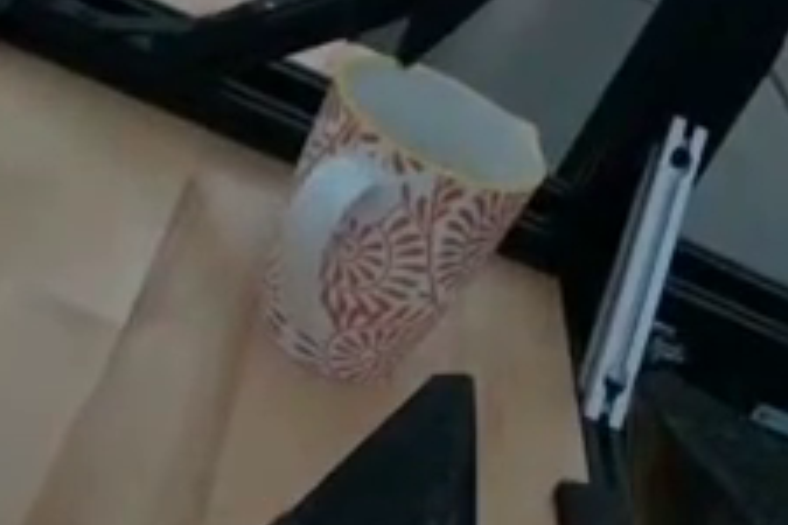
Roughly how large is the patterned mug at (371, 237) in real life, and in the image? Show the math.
Actual size ≈ 12.4 cm
Edges: (300, 357), (464, 84)
Size in pixels = √((464 − 300)² + (357 − 84)²) = 318 px
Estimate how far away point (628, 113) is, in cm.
57.2
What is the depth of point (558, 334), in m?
0.560
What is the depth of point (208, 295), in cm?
45.2
